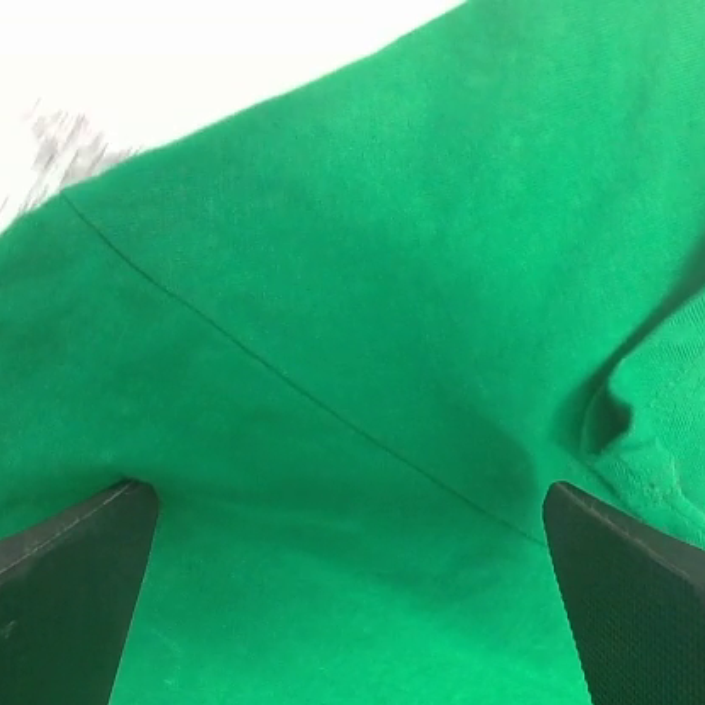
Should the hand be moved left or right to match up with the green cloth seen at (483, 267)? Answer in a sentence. Aligning the TCP with the green cloth seen at (483, 267) requires a shift to the right.
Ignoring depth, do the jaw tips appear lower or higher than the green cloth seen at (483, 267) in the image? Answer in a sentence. The jaw tips are lower in the image.
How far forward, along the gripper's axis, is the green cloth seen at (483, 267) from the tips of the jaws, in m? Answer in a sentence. Ignoring sideways offset, the green cloth seen at (483, 267) is ahead of the fingertips along the tool axis by 0.03 m.
